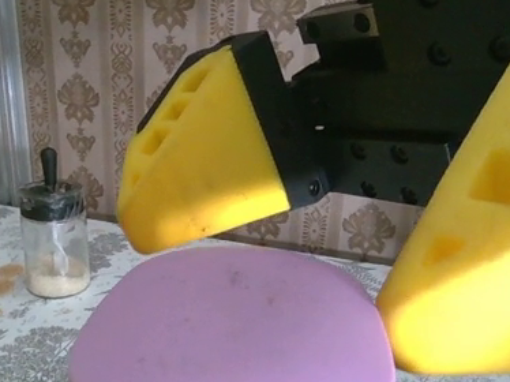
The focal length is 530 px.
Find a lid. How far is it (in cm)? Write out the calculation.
Location: (49, 201)
Endpoints: (47, 147), (52, 220)
Size in pixels = sqrt((52 - 47)^2 + (220 - 147)^2) = 73 px
Physical size ≈ 7.0 cm
Distance from the camera = focal length * physical size / size in pixels = 530 * 7.0 / 73 = 50.8 cm
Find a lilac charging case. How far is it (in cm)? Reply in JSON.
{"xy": [231, 369], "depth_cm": 5.7}
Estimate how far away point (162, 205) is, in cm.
15.0
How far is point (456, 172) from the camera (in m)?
0.083
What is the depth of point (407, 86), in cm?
14.7
